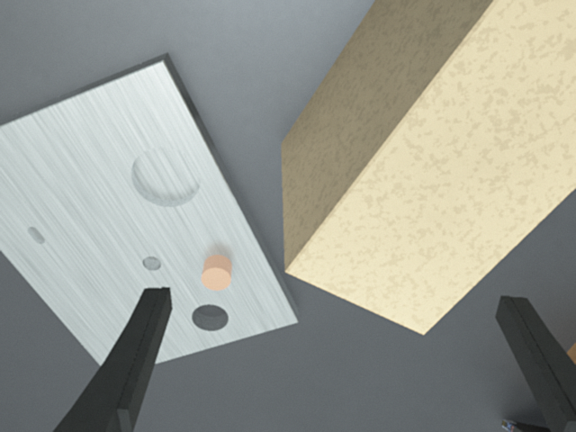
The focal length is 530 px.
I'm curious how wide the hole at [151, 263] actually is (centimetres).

0.9

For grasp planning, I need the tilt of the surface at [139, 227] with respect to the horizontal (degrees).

0

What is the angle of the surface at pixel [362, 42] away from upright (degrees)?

0

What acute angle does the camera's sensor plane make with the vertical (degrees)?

56

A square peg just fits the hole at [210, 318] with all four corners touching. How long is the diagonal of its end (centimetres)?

2.1

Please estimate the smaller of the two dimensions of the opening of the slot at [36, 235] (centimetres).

0.5

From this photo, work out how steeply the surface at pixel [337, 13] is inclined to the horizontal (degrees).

0

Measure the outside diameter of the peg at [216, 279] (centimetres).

1.5

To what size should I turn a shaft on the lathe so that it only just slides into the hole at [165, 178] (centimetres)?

3.2

